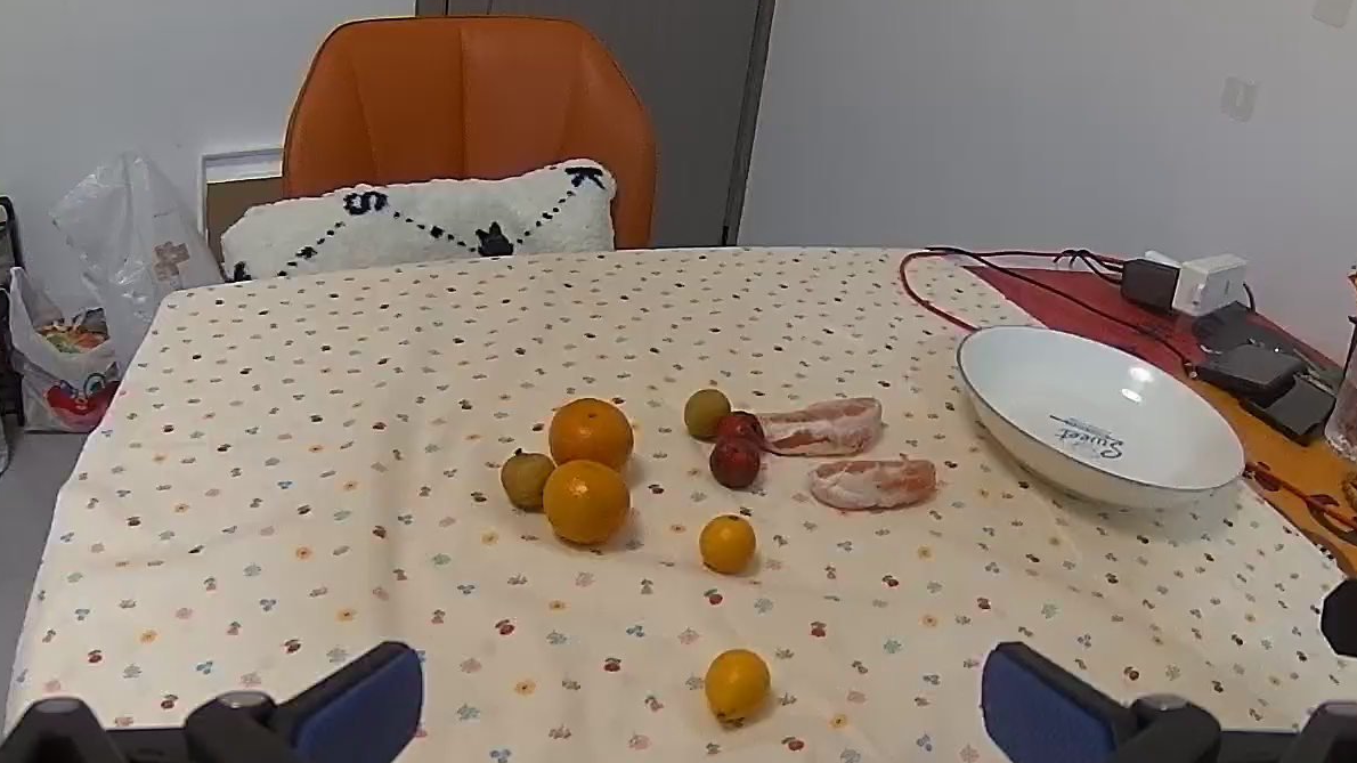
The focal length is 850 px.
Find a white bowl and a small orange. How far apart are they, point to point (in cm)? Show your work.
White bowl: at (1088, 414), depth ≈ 55.3 cm
Small orange: at (587, 496), depth ≈ 36.3 cm
Difference across the image ≈ 32.1 cm
Depth difference = 55.3 - 36.3 = 19.0 cm
Distance = √(difference across the image² + depth difference²) = √(32.1² + 19.0²) = 37.3 cm
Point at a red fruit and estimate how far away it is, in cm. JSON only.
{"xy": [732, 461], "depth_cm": 42.4}
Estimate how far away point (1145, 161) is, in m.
1.072
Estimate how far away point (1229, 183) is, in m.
0.947
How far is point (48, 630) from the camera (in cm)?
26.9
